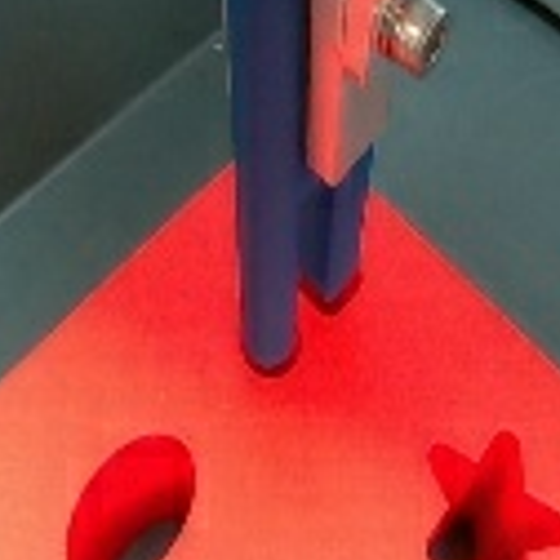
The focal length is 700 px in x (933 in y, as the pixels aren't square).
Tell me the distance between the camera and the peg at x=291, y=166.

5.7 in.

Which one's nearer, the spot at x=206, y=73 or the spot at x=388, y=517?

The spot at x=388, y=517.

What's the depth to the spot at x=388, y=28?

4.5 in.

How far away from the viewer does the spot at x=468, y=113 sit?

12.5 in.

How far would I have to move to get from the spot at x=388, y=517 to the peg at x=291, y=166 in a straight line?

3.1 in.

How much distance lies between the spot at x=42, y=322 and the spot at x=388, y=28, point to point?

7.4 in.

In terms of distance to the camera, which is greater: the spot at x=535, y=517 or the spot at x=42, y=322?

The spot at x=42, y=322.

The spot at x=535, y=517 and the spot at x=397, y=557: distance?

1.6 in.

